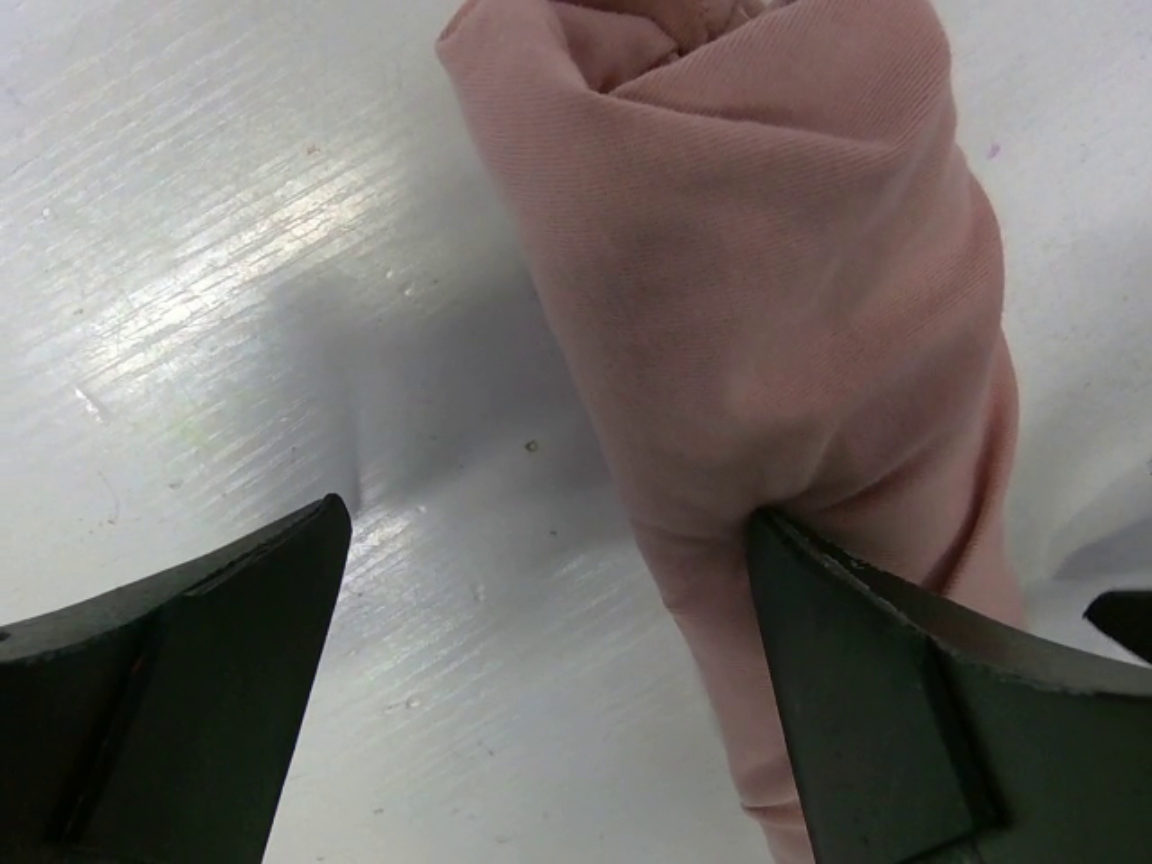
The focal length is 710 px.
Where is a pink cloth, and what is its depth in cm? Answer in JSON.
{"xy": [758, 224], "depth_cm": 11.7}
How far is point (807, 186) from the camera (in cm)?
11.5
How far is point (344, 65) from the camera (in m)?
0.131
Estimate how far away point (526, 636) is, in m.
0.179
